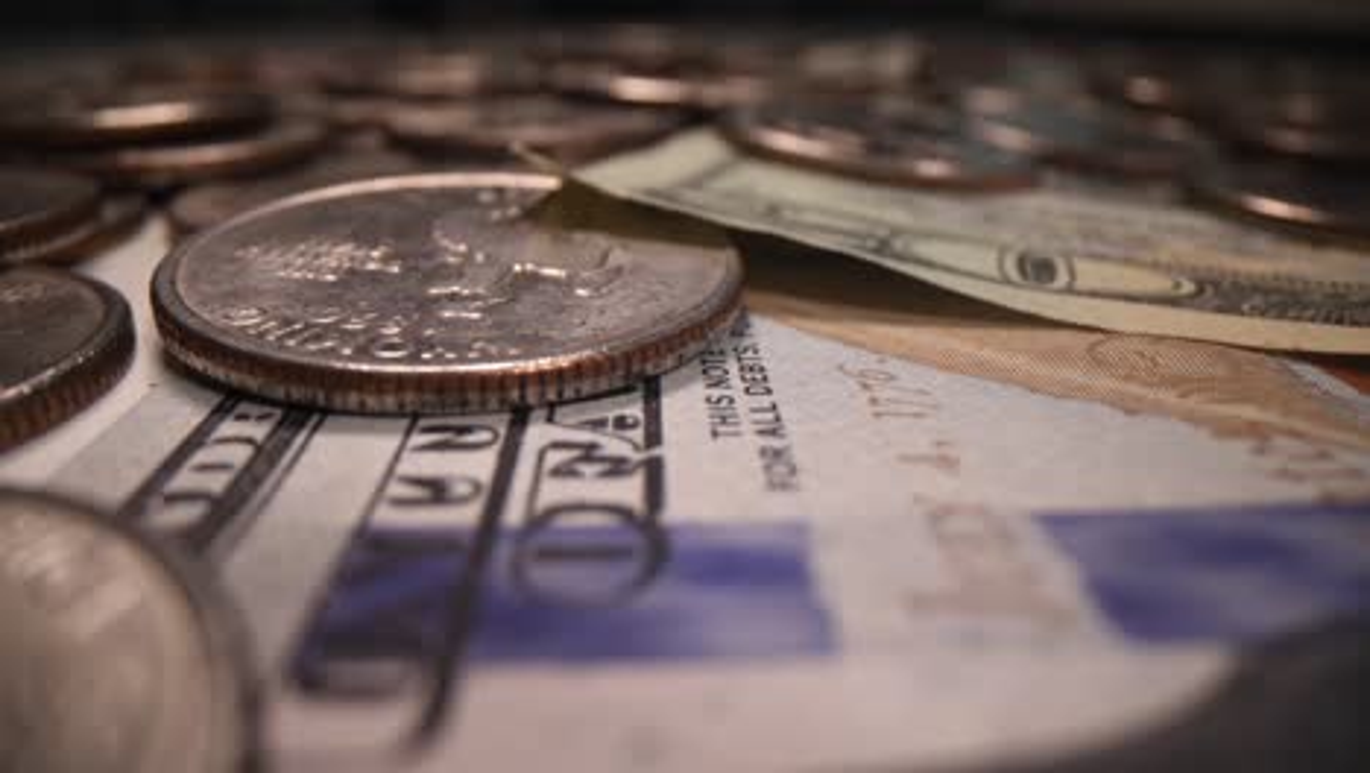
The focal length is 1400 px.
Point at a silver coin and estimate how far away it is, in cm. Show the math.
Pixel: (440, 297)
Edge pixels: (153, 303), (739, 285)
Span in pixels = √((739 - 153)² + (303 - 285)²) = 586 px
True span ≈ 2.4 cm
Depth = focal length · true span / span in pixels = 1400 · 2.4 / 586 = 5.7 cm
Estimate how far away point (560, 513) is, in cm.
4.9
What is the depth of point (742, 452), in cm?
5.3
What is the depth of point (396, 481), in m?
0.050
